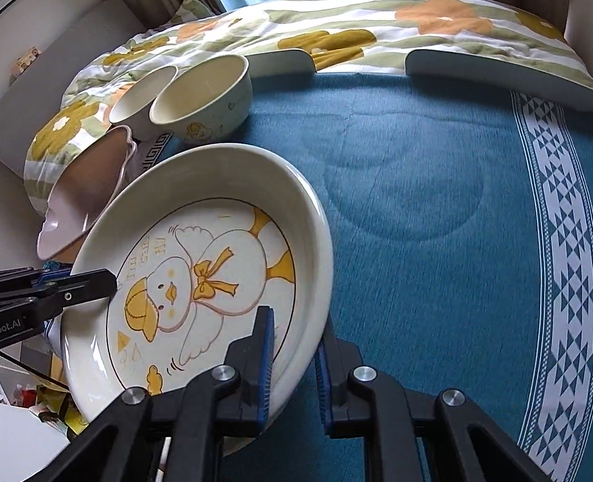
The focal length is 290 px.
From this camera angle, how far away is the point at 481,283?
0.15 meters

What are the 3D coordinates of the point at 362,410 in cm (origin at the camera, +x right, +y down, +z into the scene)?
(1.8, 4.6, 6.9)

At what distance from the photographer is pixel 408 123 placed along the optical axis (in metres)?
0.22

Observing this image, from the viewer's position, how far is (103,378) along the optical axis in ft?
0.41

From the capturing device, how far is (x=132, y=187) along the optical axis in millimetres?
180

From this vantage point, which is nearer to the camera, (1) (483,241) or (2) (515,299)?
(2) (515,299)

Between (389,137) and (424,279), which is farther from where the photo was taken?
(389,137)

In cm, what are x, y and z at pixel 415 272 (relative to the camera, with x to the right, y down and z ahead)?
(7.3, 1.9, 17.1)

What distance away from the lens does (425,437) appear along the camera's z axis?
66mm

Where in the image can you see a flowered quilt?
[338, 27]

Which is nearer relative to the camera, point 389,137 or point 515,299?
point 515,299

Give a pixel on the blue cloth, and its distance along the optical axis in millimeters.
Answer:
(457, 213), 178 millimeters

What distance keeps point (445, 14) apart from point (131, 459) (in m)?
0.96

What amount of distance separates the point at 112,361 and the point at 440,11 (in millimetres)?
971

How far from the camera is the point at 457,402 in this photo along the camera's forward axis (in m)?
0.07

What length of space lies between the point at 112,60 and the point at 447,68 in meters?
1.17

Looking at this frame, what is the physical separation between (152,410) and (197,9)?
1579mm

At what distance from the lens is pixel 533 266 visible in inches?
5.76

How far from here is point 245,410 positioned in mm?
69
